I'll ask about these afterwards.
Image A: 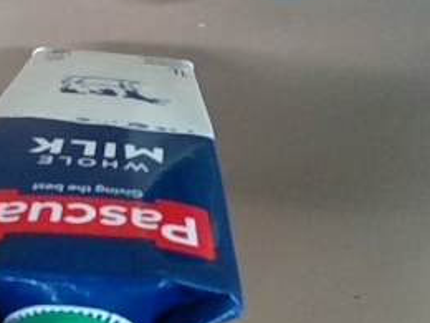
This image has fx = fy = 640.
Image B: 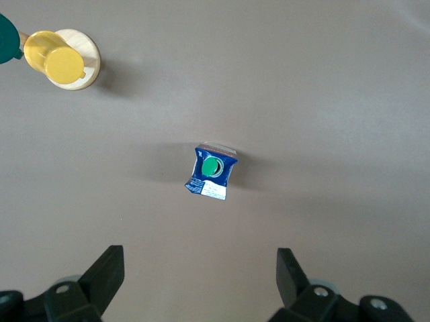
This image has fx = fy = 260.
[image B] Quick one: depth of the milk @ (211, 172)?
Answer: That's 0.401 meters.
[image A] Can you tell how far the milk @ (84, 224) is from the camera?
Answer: I'd say 0.138 meters.
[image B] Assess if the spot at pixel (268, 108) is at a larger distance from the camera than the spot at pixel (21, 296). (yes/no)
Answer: Yes
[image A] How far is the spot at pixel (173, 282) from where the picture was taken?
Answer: 0.127 meters from the camera.
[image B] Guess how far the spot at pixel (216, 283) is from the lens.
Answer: Somewhere near 0.651 meters.
